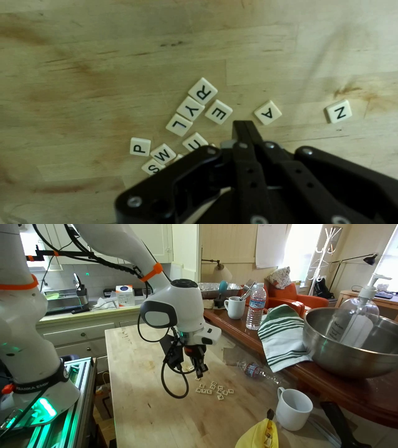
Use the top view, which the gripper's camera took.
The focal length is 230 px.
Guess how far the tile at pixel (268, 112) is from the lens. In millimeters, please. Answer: About 208 mm.
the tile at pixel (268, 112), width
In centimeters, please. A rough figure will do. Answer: My estimate is 2 cm.
